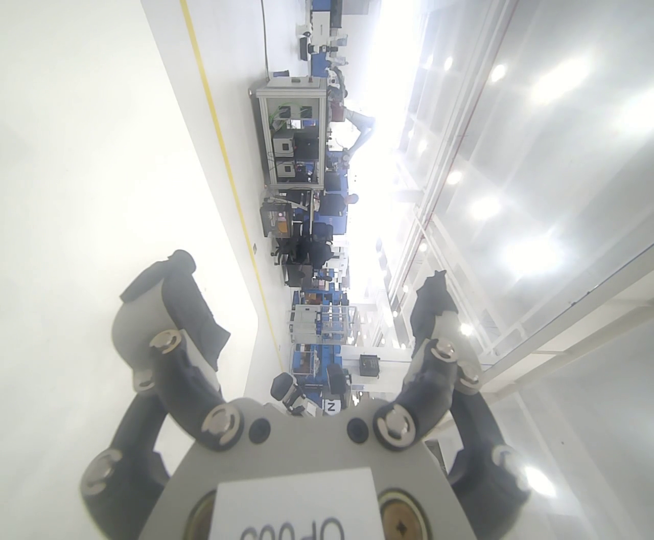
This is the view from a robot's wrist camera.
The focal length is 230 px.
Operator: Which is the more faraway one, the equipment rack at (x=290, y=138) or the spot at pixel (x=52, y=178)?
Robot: the equipment rack at (x=290, y=138)
